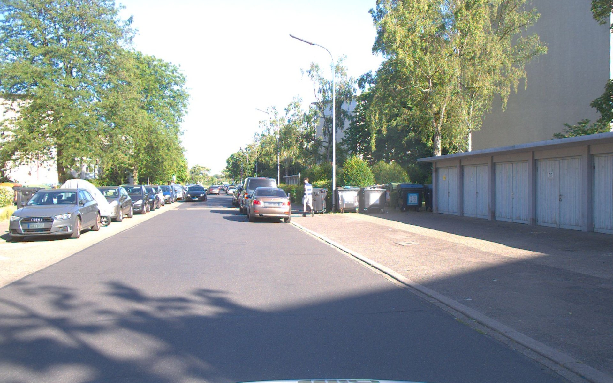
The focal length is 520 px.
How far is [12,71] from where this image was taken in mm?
36951

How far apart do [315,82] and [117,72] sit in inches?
747

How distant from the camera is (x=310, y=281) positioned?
8613mm

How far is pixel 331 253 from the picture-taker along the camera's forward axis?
485 inches

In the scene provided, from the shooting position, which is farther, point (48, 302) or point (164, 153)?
point (164, 153)

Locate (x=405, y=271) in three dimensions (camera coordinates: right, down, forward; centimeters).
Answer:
(179, 151, 984)

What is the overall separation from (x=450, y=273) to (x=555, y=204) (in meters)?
10.0

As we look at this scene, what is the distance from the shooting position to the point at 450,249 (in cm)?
1236

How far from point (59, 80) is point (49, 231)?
29118 millimetres

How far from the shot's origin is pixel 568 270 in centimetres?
904

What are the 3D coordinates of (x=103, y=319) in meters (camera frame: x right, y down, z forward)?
(-2.45, 1.47, 6.10)

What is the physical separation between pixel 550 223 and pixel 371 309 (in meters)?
13.4

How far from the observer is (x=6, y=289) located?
26.1 feet

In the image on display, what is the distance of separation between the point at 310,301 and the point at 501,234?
10.6 meters

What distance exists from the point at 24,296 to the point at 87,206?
9.66 metres

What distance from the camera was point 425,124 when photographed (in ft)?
111

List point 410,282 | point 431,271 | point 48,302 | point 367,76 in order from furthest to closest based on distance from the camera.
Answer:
1. point 367,76
2. point 431,271
3. point 410,282
4. point 48,302

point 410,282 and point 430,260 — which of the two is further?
point 430,260

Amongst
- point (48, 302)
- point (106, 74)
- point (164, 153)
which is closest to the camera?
point (48, 302)

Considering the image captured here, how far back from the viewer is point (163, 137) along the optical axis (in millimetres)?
78365

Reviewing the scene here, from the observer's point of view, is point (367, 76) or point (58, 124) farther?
point (58, 124)

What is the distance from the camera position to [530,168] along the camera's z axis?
735 inches

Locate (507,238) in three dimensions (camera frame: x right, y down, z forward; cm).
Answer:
(565, 138, 1487)
